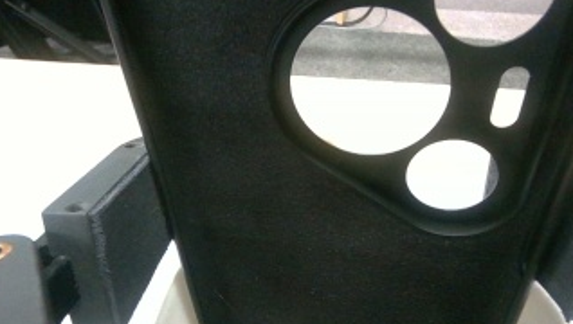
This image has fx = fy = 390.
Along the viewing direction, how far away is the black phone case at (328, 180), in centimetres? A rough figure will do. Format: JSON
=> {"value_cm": 8}
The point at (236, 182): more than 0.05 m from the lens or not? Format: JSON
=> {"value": true}
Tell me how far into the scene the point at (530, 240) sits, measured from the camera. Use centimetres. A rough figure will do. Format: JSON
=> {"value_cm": 8}
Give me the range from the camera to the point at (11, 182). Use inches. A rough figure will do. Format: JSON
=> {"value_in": 10}
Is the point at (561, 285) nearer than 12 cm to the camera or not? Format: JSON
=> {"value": true}
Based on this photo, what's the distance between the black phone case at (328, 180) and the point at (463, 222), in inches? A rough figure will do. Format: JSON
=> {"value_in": 1}
